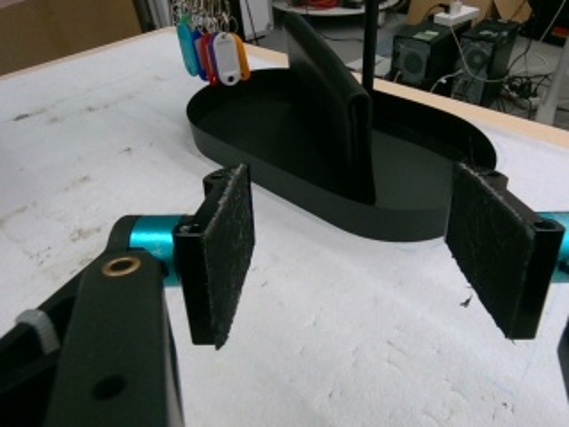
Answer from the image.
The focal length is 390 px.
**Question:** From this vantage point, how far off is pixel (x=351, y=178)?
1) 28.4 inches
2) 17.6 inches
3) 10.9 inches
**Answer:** 3

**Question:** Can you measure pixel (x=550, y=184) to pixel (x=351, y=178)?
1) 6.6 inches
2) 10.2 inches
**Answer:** 1

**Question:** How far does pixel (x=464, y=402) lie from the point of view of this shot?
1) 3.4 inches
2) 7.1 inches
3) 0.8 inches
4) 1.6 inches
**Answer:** 2

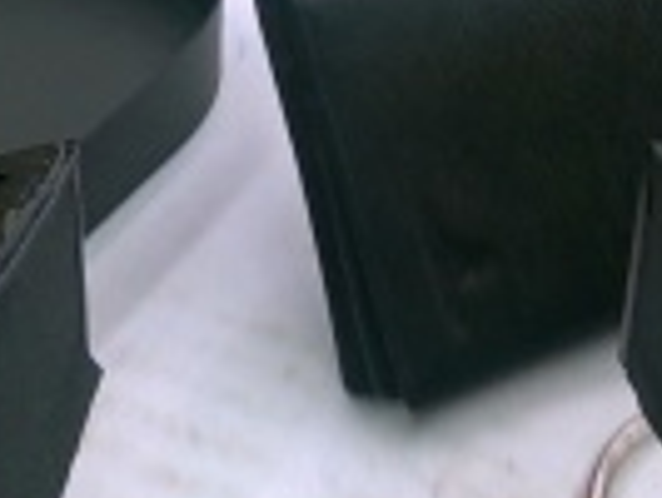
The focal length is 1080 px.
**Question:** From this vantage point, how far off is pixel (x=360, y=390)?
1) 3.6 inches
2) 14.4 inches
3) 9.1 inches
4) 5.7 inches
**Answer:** 3

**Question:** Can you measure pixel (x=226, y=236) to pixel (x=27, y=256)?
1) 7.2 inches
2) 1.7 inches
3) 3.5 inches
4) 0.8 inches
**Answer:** 1

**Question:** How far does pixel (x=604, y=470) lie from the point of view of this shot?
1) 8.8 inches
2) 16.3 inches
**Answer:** 1

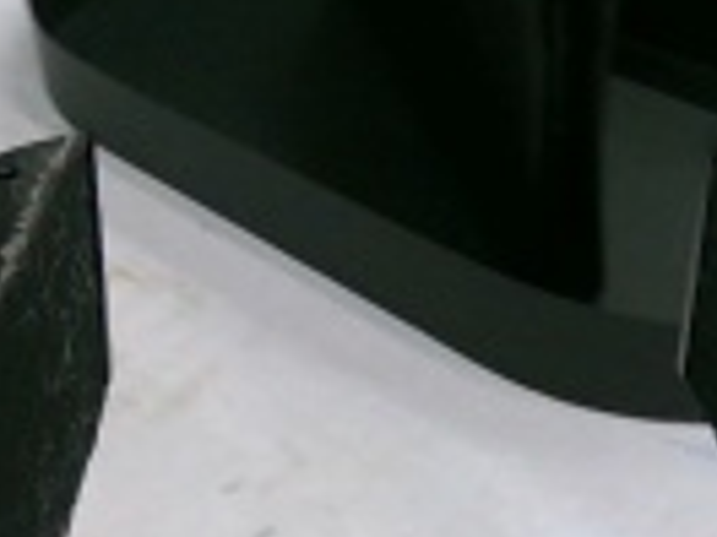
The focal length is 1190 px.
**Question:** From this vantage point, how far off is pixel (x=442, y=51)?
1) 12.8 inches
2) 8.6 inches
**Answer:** 1

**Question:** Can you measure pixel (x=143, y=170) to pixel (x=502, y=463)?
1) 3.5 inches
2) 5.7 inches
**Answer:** 2

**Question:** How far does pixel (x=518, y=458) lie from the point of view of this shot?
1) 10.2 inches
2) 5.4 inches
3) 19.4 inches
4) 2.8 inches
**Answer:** 1

